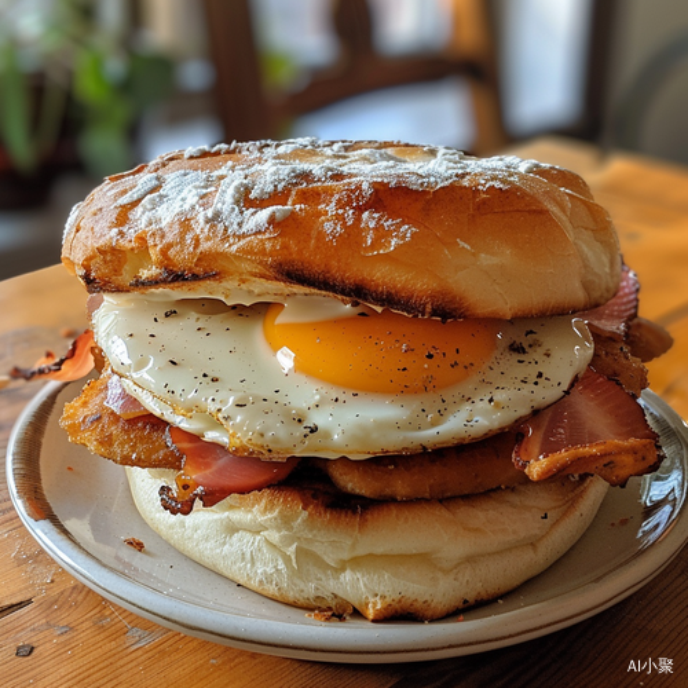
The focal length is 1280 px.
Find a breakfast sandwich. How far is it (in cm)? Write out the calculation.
Pixel: (362, 366)
Edge pixels: (90, 313), (651, 428)
Size in the image = sqrt((651 - 90)**2 + (428 - 313)**2) = 573 px
True size ~ 11.5 cm
Distance from the camera = focal length * true size / size in the image = 1280 * 11.5 / 573 = 25.7 cm
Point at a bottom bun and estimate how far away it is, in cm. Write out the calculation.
Pixel: (379, 542)
Edge pixels: (143, 518), (573, 542)
Size in the image = sqrt((573 - 143)**2 + (542 - 518)**2) = 431 px
True size ~ 8.5 cm
Distance from the camera = focal length * true size / size in the image = 1280 * 8.5 / 431 = 25.2 cm
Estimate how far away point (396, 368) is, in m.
0.26
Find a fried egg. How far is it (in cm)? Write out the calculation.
Pixel: (333, 370)
Edge pixels: (110, 362), (573, 379)
Size in the image = sqrt((573 - 110)**2 + (379 - 362)**2) = 463 px
True size ~ 9.4 cm
Distance from the camera = focal length * true size / size in the image = 1280 * 9.4 / 463 = 26.0 cm
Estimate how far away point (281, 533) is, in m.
0.25
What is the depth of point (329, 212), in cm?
25.1
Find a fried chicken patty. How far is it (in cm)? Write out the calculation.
Pixel: (341, 474)
Edge pixels: (61, 424), (523, 482)
Size in the image = sqrt((523 - 61)**2 + (482 - 424)**2) = 466 px
True size ~ 9.4 cm
Distance from the camera = focal length * true size / size in the image = 1280 * 9.4 / 466 = 25.8 cm
